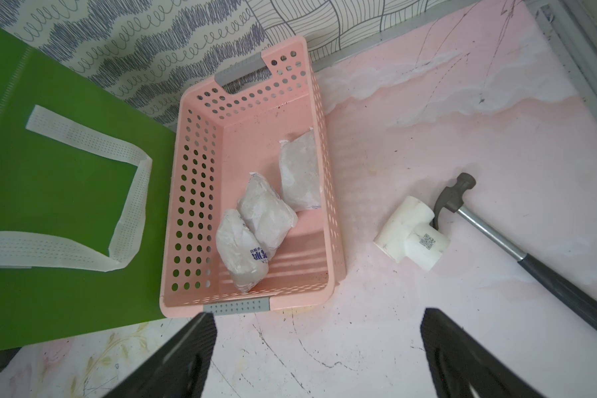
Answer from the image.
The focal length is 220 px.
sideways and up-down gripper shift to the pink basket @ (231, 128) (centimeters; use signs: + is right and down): [-15.8, -0.7]
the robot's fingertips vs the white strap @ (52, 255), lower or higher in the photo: lower
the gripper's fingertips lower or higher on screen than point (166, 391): higher
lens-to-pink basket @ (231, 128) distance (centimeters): 40.8
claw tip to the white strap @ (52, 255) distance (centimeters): 24.7
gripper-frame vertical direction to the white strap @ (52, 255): down
